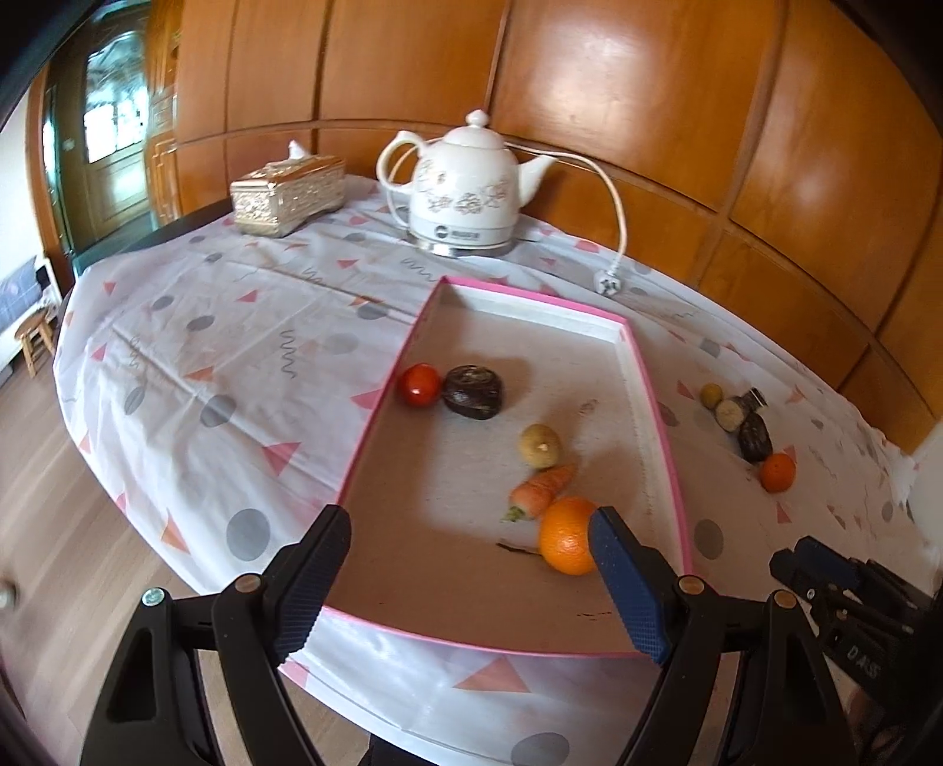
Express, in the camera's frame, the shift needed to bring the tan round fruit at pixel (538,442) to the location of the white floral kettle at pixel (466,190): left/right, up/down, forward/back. Left by 4.4 centimetres, up by 28.2 centimetres, forward by 16.2 centimetres
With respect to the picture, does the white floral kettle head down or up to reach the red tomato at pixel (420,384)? Down
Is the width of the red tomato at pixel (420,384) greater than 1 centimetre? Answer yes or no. Yes
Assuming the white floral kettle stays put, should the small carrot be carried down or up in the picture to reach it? Up
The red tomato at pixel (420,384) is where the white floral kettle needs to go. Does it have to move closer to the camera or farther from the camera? Closer
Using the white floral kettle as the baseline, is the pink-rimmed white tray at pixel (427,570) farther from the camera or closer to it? Closer
